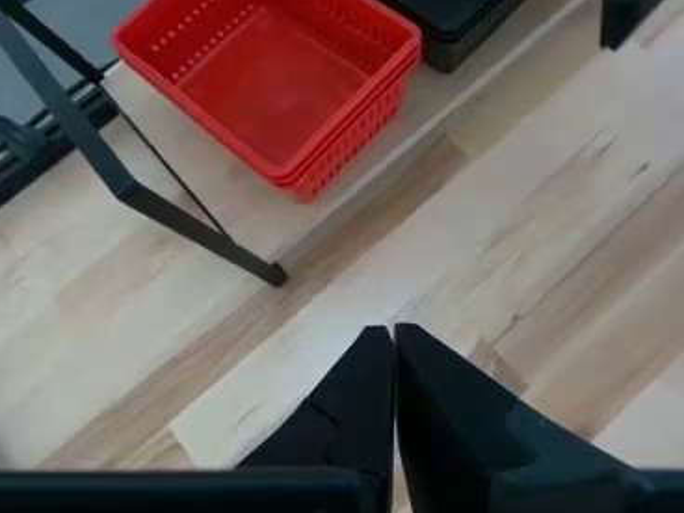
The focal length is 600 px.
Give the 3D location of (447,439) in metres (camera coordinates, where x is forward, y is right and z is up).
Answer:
(0.071, 0.012, -0.021)

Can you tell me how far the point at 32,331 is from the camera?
42.3cm

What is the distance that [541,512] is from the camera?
4.7 centimetres

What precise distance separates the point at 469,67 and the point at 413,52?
0.083m

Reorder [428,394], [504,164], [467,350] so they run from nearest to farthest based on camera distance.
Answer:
[428,394], [467,350], [504,164]

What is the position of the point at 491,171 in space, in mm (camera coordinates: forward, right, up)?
(415, 103, 58)

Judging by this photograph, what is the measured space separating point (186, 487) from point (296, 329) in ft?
1.191

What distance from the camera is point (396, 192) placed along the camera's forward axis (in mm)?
421

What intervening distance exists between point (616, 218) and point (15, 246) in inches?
16.89

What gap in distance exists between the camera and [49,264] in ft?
1.443

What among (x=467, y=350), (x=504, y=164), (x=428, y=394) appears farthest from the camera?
(x=504, y=164)

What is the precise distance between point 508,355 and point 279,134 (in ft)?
0.657

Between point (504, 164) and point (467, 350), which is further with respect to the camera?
point (504, 164)

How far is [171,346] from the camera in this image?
40.5 cm

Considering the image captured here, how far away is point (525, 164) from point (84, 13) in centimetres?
166.9

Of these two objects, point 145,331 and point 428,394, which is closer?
point 428,394

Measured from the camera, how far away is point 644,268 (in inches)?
14.87

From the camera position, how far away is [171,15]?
388 mm

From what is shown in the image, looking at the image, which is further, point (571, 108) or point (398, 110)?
point (571, 108)

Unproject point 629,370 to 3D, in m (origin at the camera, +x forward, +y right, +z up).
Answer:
(0.358, 0.170, -0.068)

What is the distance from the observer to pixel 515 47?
1.307ft

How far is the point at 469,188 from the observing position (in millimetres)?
414

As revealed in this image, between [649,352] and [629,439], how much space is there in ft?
0.175
